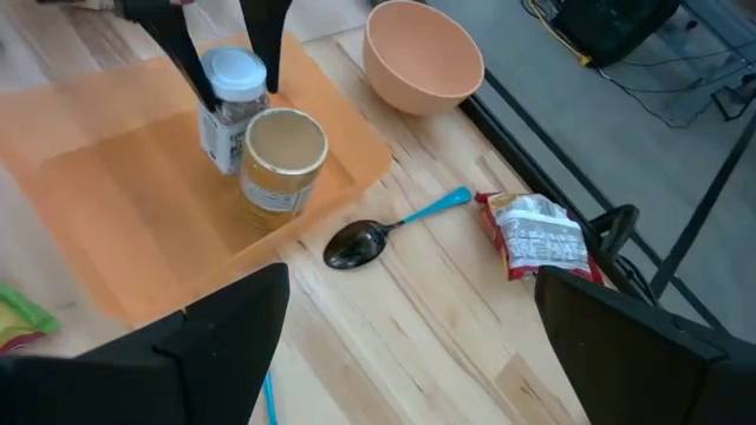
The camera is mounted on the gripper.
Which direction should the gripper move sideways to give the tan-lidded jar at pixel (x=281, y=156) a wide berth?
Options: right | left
right
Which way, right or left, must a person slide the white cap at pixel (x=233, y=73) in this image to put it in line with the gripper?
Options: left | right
right
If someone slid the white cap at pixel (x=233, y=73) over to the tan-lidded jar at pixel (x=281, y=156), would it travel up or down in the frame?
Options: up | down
down
